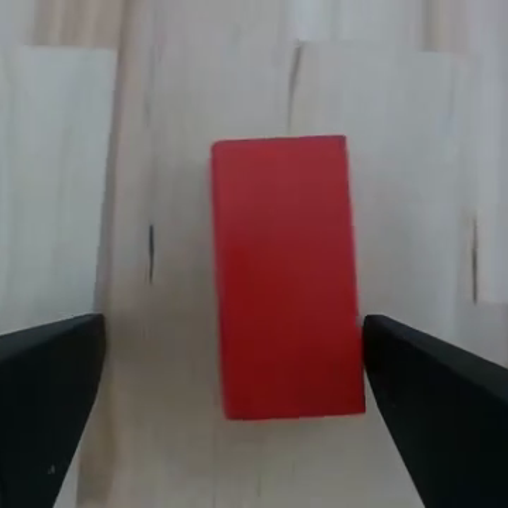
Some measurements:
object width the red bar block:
2.8 cm
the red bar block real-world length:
5.7 cm
